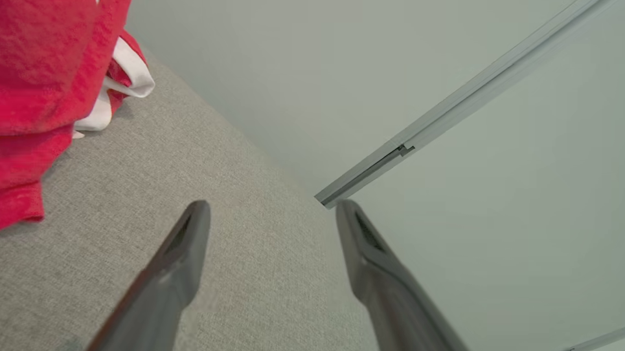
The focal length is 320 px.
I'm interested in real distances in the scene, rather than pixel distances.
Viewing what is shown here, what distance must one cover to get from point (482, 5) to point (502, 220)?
54.1cm

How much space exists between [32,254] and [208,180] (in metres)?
0.158

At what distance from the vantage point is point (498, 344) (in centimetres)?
114.1

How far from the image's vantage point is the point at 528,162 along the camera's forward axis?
31.23 inches

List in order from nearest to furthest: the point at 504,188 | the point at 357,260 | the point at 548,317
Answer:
the point at 357,260 < the point at 504,188 < the point at 548,317

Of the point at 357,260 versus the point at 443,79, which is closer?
the point at 357,260

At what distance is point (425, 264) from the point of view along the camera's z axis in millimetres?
962

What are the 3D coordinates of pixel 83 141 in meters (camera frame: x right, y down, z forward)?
(-0.159, -0.024, 0.205)

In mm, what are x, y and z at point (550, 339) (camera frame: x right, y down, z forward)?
(820, 569, 1121)

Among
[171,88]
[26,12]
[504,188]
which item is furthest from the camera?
[504,188]

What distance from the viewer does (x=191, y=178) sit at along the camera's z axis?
0.889 ft

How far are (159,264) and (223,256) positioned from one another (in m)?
0.175

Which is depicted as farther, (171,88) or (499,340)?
(499,340)

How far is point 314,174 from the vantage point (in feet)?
2.633

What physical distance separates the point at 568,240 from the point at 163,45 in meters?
1.123

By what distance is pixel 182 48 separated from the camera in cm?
62.4

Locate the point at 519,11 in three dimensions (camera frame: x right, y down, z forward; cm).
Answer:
(38.7, -31.0, 63.1)

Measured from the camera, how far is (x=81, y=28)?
0.458ft

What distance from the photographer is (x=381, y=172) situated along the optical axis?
0.811 meters

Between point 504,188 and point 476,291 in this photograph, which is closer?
point 504,188

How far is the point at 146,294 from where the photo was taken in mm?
68

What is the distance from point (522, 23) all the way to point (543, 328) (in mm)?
993
